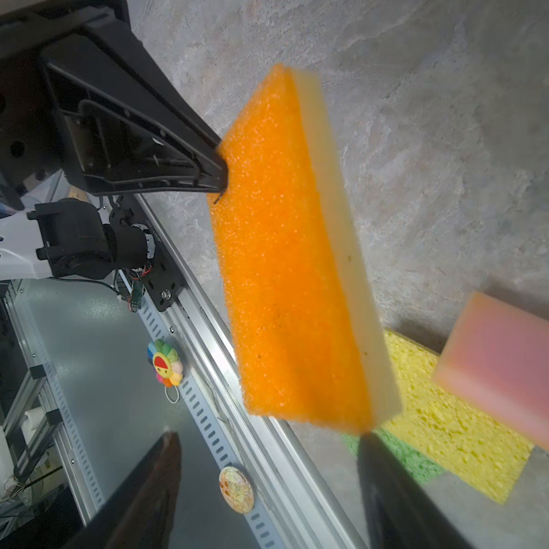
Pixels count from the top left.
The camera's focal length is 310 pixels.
Someone sharing the camera's viewpoint is told to glance toward the green sponge at x=421, y=467. With 12 o'clock straight ahead, should they glance nearer 9 o'clock or 3 o'clock?
3 o'clock
Is the green sponge at x=421, y=467 in the direction the gripper goes when it moves right in the camera image?
yes
If the gripper moves right in the camera's view, relative to the tan-yellow sponge at x=452, y=431 is it heading away from it or toward it?
toward it
With x increasing rightward, is the step dx from the tan-yellow sponge at x=452, y=431 to the image centre positive?
no
